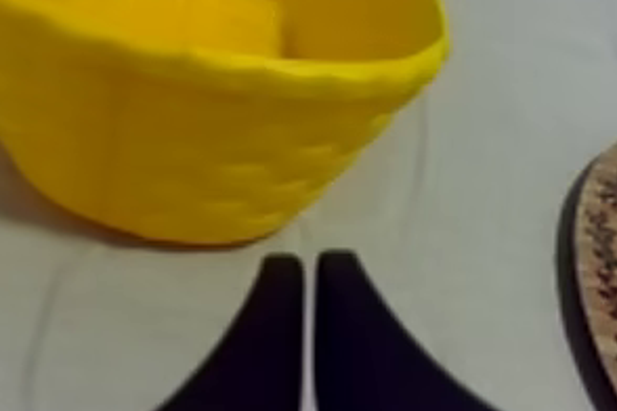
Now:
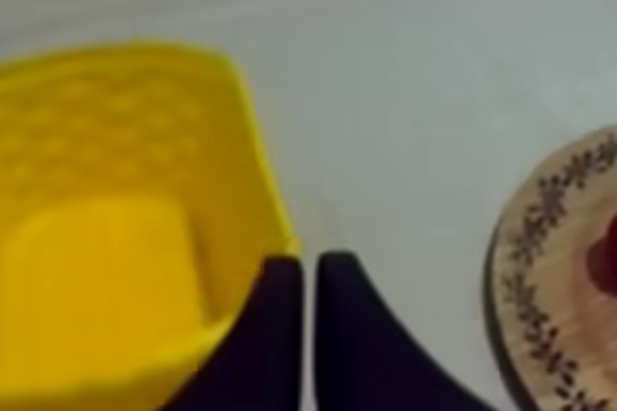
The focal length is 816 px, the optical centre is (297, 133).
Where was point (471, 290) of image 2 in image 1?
[547, 213]
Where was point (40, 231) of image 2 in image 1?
out of view
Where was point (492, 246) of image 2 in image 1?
[581, 179]
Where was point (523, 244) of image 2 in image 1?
[613, 189]
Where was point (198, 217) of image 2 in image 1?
[296, 27]
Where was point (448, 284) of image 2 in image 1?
[526, 197]
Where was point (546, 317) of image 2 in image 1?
out of view
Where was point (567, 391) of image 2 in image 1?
out of view
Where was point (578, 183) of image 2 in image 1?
out of view
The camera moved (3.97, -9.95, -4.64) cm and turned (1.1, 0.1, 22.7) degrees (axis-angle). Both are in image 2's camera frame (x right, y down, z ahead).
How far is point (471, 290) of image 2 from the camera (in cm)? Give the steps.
Same point in image 1: (547, 213)
Lens distortion: too large to triangulate
Depth by eye ~ 47.8 cm
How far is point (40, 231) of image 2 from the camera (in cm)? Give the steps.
Same point in image 1: out of view, so can't triangulate
Depth by eye ~ 50.4 cm
